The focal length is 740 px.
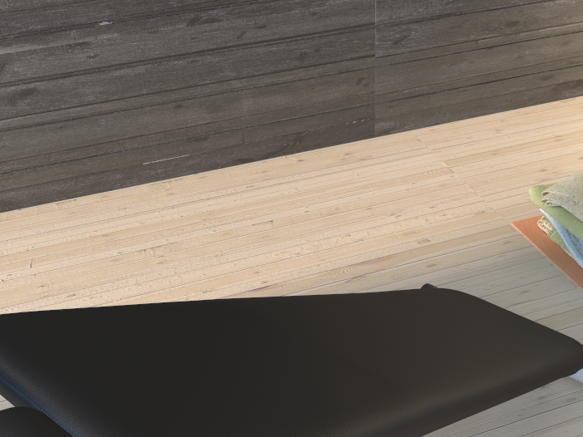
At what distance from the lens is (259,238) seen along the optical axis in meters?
2.02

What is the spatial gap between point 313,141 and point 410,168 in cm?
34

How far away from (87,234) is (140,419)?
155cm

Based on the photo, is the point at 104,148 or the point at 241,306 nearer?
the point at 241,306

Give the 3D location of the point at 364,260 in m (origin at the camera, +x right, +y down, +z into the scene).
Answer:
(0.19, 0.11, 1.90)

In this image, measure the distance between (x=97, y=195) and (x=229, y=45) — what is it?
1.98 ft

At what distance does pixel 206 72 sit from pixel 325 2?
0.41 metres

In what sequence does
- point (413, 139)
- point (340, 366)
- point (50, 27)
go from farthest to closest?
point (413, 139) → point (50, 27) → point (340, 366)

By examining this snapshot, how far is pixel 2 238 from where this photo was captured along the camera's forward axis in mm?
2094

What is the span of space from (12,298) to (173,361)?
126cm

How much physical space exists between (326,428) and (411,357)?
328mm

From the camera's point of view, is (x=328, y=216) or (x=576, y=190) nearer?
(x=576, y=190)

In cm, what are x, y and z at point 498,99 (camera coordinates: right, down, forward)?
(73, -42, 256)

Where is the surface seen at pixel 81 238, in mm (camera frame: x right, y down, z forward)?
(-579, 57, 2070)

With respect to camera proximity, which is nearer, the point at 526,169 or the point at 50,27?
the point at 50,27

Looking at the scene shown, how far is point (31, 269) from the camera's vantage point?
1.96 meters

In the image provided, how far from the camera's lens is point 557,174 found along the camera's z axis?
7.25 feet

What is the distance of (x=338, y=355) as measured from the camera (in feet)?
2.97

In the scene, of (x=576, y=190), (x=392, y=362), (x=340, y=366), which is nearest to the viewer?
(x=340, y=366)

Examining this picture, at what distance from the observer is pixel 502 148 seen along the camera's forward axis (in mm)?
2372

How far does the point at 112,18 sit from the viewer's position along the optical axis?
6.66ft

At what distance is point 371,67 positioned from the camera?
235 cm

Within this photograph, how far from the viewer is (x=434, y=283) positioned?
71.1 inches
